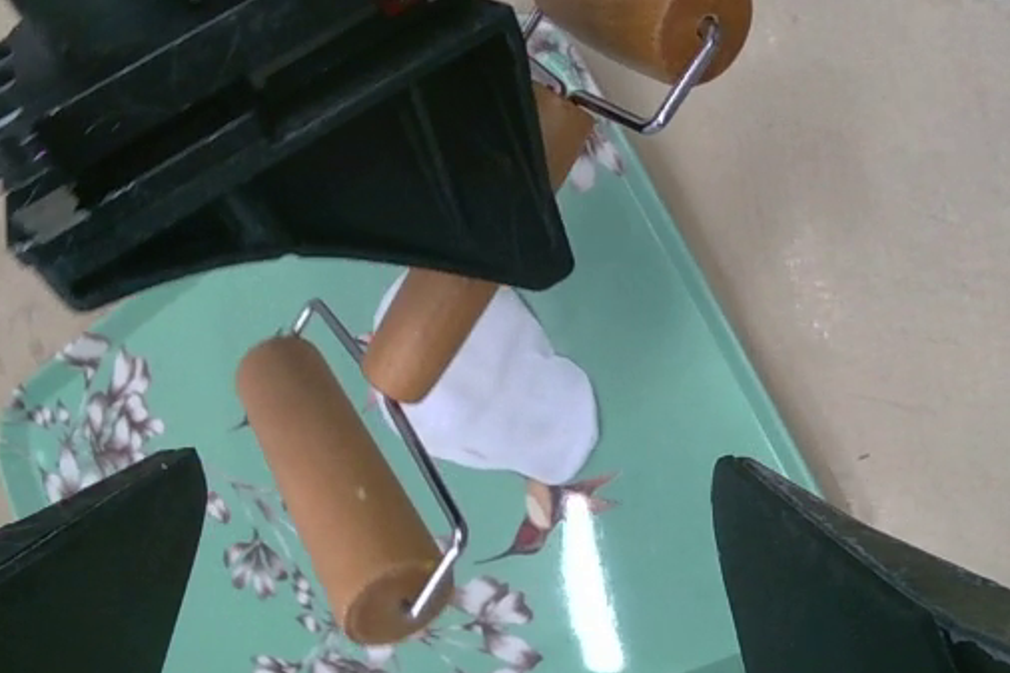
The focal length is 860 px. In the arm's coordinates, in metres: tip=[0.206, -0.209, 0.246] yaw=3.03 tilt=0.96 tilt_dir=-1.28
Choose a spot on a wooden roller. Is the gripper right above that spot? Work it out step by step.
Wooden roller: at (360, 526)
Going straight down, the gripper lands at: (747, 406)
Gap right in the image ≈ -0.054 m
Gap up in the image ≈ -0.022 m
Image right, in the arm's axes = (cos(yaw), sin(yaw)) = (cos(3.03), sin(3.03)) = (-0.994, 0.111)
Image up, in the arm's axes = (-sin(yaw), cos(yaw)) = (-0.111, -0.994)
Move = gap right × image right + gap up × image up = -0.054 × (-0.994, 0.111) + (-0.022) × (-0.111, -0.994) = (0.056, 0.016) m
Goal = tip + move = (0.206, -0.209) + (0.056, 0.016) = (0.262, -0.193) m
Length of the move = √(0.056² + 0.016²) = 0.058 m
Lined up (within 0.02 m)? 0.058 ≥ 0.02, so no
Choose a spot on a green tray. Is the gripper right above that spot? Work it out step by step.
Green tray: at (577, 646)
Going straight down, the gripper lands at: (747, 406)
Gap right in the image ≈ -0.074 m
Gap up in the image ≈ -0.111 m
Image right, in the arm's axes = (cos(yaw), sin(yaw)) = (cos(3.03), sin(3.03)) = (-0.994, 0.111)
Image up, in the arm's axes = (-sin(yaw), cos(yaw)) = (-0.111, -0.994)
Move = gap right × image right + gap up × image up = -0.074 × (-0.994, 0.111) + (-0.111) × (-0.111, -0.994) = (0.086, 0.102) m
Goal = tip + move = (0.206, -0.209) + (0.086, 0.102) = (0.292, -0.107) m
Length of the move = √(0.086² + 0.102²) = 0.133 m
Lined up (within 0.02 m)? 0.133 ≥ 0.02, so no
